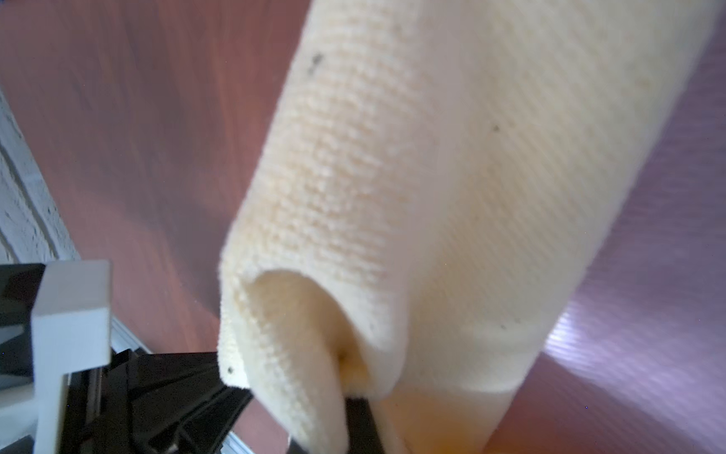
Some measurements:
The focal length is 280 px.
whether pixel (499, 447) is farther from the viewer than pixel (179, 320)
Reply YES or NO.
NO.
Say the depth of pixel (82, 166). Answer in a sentence.
The z-distance from the camera to pixel (82, 166) is 24.0 cm.
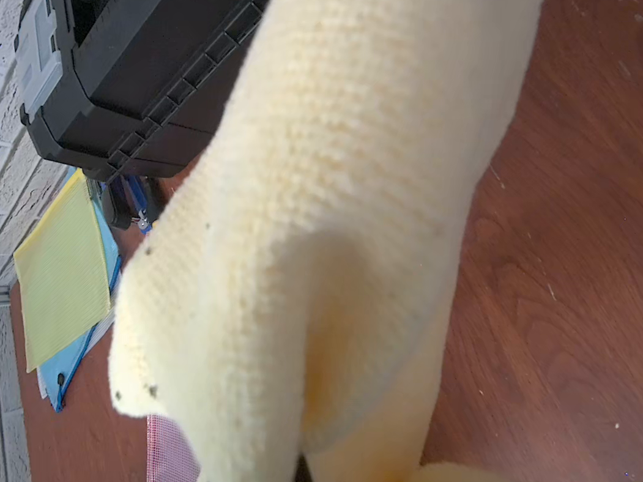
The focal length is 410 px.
Say the depth of pixel (115, 5). Answer in a sentence.
The z-distance from the camera to pixel (115, 5) is 27.6 cm.
